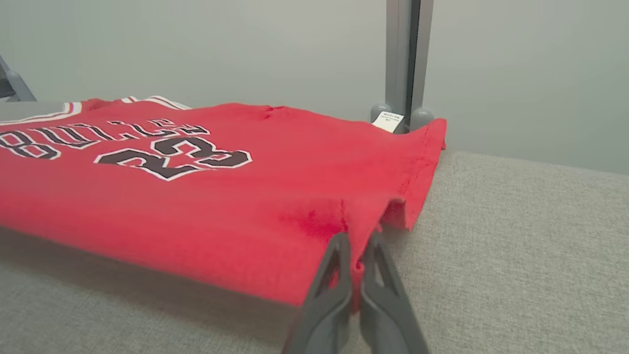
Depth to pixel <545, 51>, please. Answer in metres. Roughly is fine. 0.47 m.
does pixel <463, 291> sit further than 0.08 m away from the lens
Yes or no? Yes.
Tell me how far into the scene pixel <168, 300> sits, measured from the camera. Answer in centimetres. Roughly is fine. 20 cm.
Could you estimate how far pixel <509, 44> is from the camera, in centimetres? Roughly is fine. 49 cm.
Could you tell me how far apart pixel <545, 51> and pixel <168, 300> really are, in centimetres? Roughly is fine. 55 cm.
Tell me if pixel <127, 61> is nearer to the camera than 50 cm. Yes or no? No.
